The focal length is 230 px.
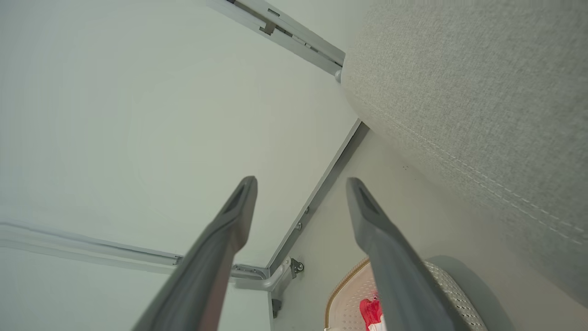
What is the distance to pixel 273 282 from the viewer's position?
98.9 centimetres

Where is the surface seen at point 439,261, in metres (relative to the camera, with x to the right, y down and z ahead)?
(0.324, 0.213, 0.488)

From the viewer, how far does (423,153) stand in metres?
0.242

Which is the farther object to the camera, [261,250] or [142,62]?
[261,250]

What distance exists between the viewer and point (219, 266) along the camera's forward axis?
0.230 feet

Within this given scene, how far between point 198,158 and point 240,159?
146 mm

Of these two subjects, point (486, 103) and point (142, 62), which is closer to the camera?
point (486, 103)

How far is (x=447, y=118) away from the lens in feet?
0.660

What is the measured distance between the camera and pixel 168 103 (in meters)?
0.695

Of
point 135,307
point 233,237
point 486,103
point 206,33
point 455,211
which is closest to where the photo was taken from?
point 233,237

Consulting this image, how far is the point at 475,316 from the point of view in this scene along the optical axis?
1.134 ft

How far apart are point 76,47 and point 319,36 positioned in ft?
2.234

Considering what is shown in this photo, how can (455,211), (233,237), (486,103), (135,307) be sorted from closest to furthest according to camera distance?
(233,237)
(486,103)
(455,211)
(135,307)

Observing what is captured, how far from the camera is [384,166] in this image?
733 mm

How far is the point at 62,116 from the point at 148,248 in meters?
0.598

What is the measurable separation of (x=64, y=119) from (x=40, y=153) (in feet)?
0.528

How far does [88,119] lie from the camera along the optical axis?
67.4cm

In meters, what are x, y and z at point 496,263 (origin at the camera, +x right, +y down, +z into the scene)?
(0.373, 0.180, 0.397)

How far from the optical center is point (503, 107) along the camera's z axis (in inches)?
6.13

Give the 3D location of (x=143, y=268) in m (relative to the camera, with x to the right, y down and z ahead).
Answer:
(-0.573, 0.396, 0.845)

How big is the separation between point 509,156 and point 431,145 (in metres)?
0.074

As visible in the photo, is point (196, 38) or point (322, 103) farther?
point (322, 103)

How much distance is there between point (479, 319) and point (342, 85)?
47.1 centimetres
